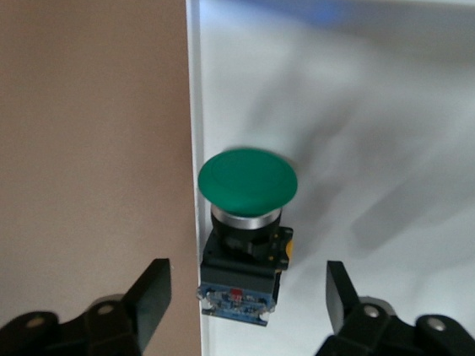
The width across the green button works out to 0.049 meters.
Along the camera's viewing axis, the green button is 0.162 meters out.
